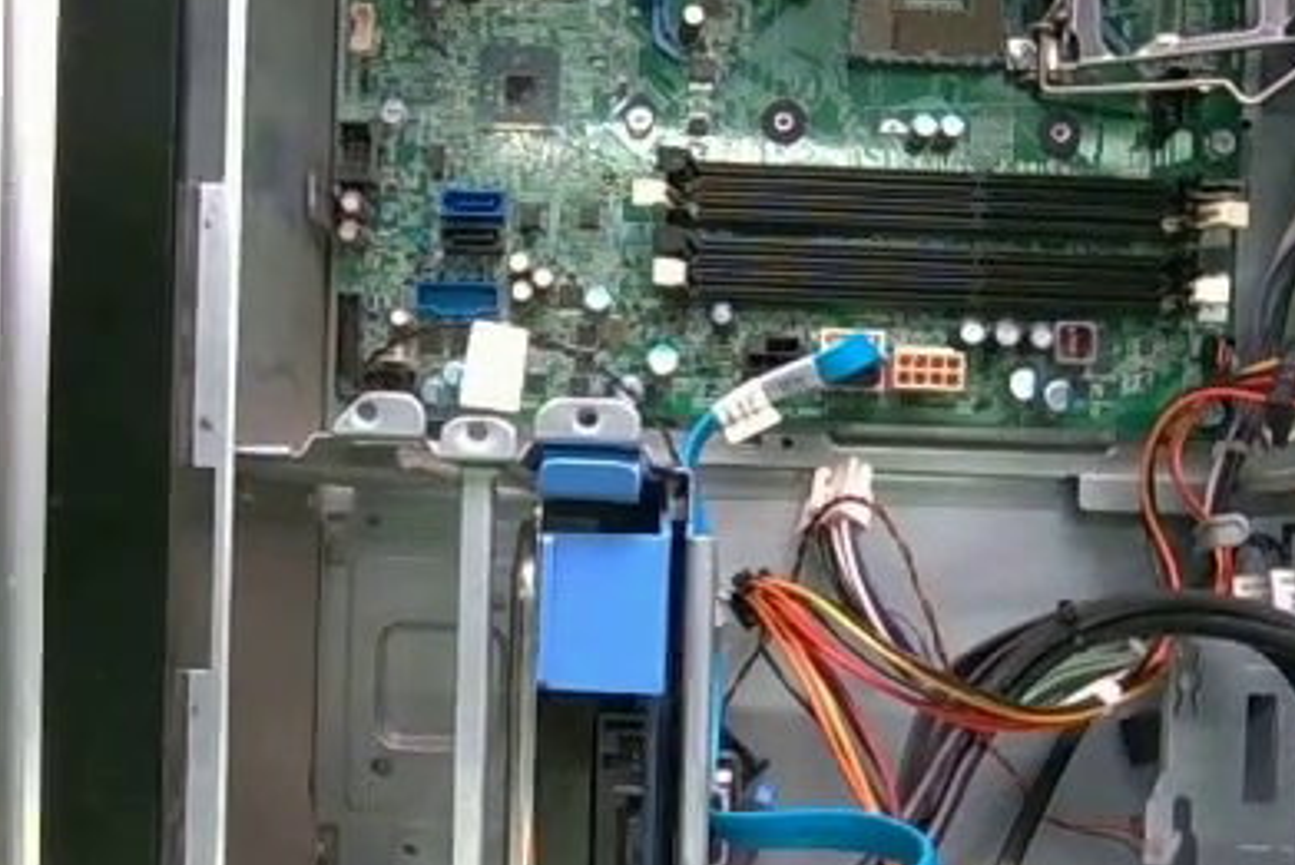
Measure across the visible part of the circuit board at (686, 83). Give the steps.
Actual size ≈ 24.0 cm
Opposite edges: (343, 75), (1227, 97)
Apparent size = √((1227 - 343)² + (97 - 75)²) = 884 px
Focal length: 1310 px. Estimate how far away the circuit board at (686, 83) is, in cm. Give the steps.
Depth = focal length · actual size / apparent size = 1310 · 24.0 / 884 = 35.6 cm
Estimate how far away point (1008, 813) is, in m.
0.373
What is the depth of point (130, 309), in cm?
20.0
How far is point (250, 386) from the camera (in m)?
0.292
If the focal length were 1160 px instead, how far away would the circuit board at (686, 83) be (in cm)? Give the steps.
Depth = focal length · actual size / apparent size = 1160 · 24.0 / 884 = 31.5 cm
